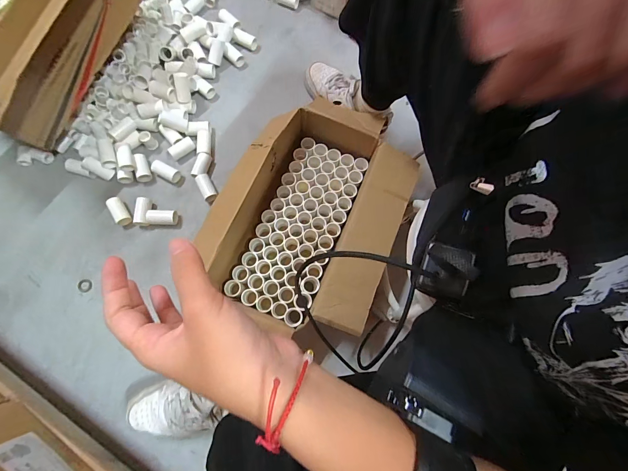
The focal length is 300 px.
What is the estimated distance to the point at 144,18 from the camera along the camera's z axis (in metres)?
0.701

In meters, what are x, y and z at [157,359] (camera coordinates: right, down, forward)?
(-0.082, 0.065, 0.159)

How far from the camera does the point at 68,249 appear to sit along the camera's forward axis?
23.65 inches

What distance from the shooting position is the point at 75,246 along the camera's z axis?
60.3 centimetres

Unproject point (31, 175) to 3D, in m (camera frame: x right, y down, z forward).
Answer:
(-0.594, -0.127, 0.640)

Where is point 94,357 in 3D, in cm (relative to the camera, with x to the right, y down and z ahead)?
(-40.4, 22.4, 56.1)

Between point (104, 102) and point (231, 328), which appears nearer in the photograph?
point (231, 328)

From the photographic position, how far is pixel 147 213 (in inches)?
24.08

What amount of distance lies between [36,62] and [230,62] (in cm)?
36.6

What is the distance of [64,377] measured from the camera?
53.8 cm

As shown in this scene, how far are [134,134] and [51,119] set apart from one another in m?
0.139

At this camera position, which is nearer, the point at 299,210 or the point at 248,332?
the point at 248,332

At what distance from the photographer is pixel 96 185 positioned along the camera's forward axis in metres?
0.638

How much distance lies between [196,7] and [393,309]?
843mm

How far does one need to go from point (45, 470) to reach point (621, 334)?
1.950 feet

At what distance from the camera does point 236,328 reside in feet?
0.485

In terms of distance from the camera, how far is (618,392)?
174 mm

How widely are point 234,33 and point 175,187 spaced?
1.333 feet

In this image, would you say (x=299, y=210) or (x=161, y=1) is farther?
(x=161, y=1)

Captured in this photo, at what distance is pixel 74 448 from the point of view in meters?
0.436

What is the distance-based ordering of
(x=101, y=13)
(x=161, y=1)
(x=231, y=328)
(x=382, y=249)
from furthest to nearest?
(x=161, y=1) → (x=101, y=13) → (x=382, y=249) → (x=231, y=328)

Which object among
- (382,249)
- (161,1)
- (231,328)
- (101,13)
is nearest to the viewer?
(231,328)

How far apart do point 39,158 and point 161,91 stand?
28.9cm
